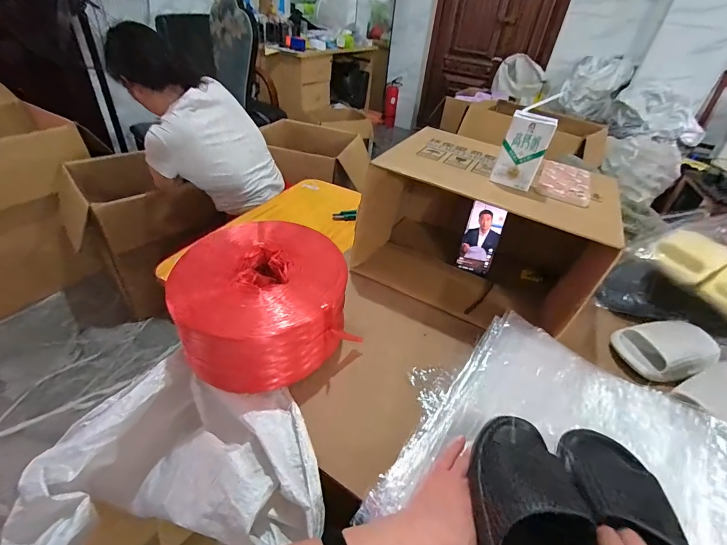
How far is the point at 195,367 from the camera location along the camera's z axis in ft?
1.78

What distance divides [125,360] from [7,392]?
0.33 meters

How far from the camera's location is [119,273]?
145.7cm

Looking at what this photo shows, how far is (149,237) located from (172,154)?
420 millimetres

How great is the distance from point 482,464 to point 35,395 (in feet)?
4.86

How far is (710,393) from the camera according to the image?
562 mm

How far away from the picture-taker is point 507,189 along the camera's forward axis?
595 millimetres

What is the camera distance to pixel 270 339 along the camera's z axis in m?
0.49

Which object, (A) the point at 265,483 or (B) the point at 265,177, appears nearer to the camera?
(A) the point at 265,483

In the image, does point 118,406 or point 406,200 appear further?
point 406,200

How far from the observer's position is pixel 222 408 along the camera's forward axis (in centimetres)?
51.2

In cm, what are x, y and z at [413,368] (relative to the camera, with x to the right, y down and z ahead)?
(8.1, 15.6, 58.5)

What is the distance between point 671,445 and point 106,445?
76.7 centimetres

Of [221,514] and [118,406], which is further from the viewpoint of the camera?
[118,406]

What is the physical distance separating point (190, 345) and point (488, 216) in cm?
61.2

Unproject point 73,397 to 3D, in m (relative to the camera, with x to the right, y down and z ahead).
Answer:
(-1.006, 0.435, 1.248)

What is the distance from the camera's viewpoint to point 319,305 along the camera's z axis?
1.664 ft

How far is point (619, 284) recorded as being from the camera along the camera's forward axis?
30.39 inches

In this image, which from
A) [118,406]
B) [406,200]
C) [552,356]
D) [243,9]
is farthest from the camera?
[243,9]

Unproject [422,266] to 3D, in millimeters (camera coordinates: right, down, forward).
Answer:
(134, -14, 818)

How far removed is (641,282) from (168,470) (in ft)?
3.11

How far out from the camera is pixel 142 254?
143.6 centimetres

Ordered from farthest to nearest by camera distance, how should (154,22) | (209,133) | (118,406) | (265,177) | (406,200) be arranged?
(154,22), (265,177), (209,133), (406,200), (118,406)
